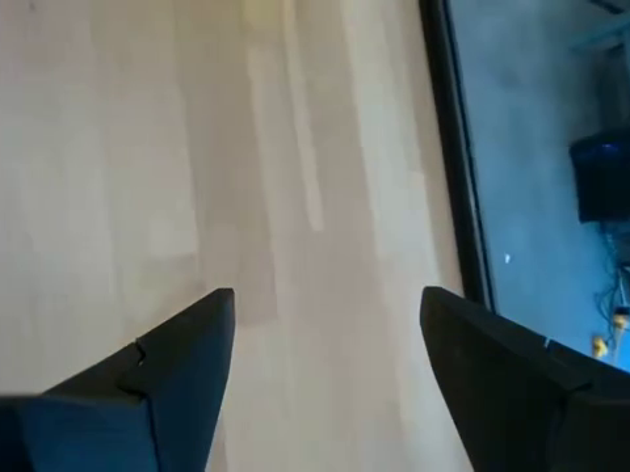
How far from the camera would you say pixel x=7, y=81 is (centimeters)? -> 19.6 centimeters
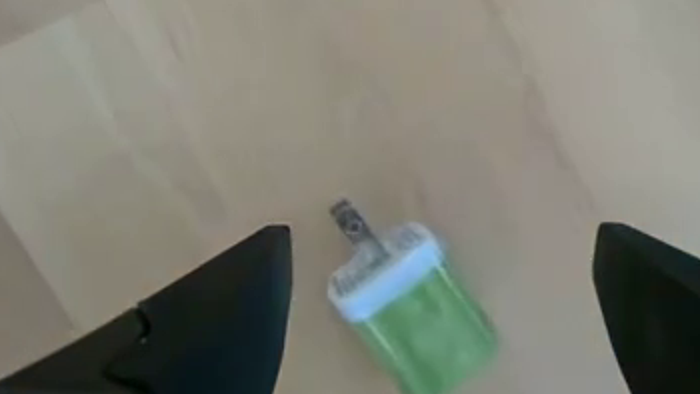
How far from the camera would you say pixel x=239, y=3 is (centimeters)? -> 17.3 centimeters
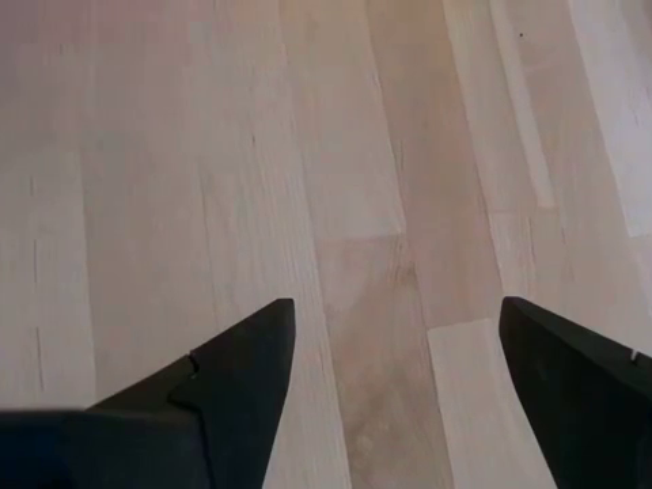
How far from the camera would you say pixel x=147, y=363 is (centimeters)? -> 18.2 centimeters
